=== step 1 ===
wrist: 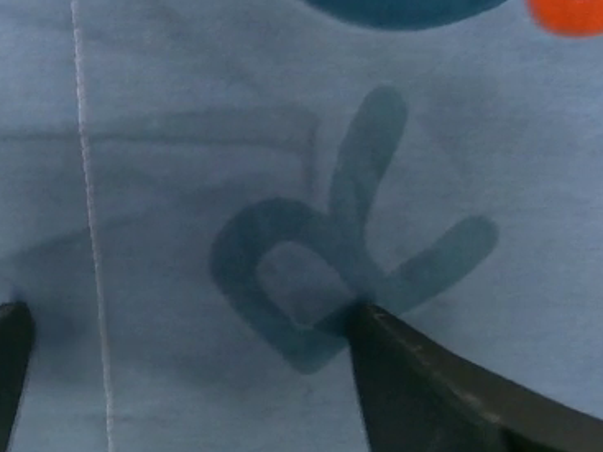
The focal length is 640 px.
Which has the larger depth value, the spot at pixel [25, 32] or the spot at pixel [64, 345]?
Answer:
The spot at pixel [64, 345]
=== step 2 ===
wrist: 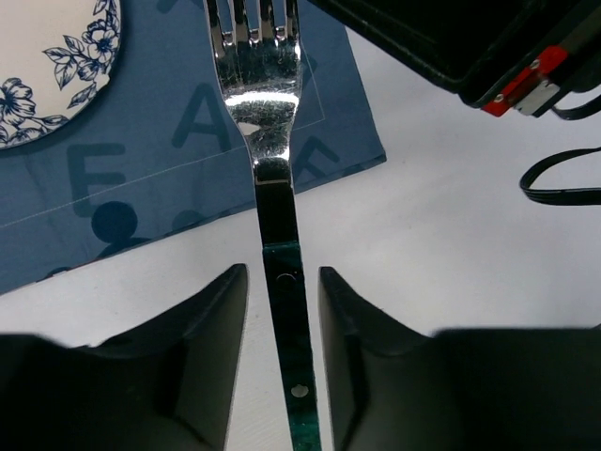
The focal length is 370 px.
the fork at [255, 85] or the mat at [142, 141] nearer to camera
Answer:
The fork
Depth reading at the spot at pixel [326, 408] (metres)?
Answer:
Roughly 0.361 m
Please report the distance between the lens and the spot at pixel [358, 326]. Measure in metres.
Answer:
Roughly 0.084 m
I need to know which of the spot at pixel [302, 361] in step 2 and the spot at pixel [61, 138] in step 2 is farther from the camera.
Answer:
The spot at pixel [61, 138] in step 2
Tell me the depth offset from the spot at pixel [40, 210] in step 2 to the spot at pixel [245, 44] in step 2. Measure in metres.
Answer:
Roughly -0.171 m
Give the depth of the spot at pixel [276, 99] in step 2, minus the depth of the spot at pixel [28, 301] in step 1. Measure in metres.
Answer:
-0.024 m
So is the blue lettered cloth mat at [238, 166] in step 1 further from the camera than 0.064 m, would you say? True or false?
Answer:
True
